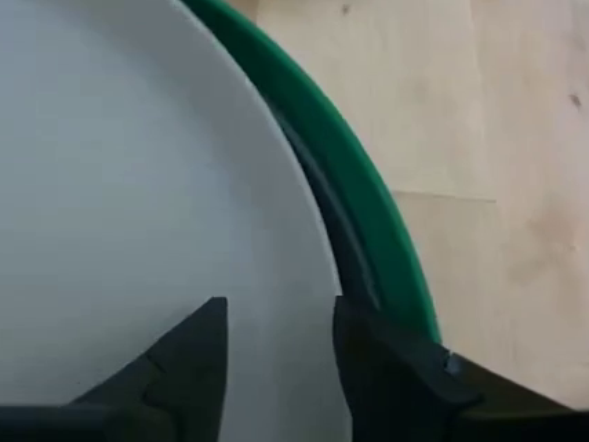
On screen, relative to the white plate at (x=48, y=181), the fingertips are lower.
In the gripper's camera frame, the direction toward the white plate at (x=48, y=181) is up.
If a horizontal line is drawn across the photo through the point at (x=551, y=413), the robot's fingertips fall above it.
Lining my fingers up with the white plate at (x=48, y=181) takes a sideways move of 63 mm left.
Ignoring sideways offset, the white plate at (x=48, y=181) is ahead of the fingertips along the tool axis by 25 mm.
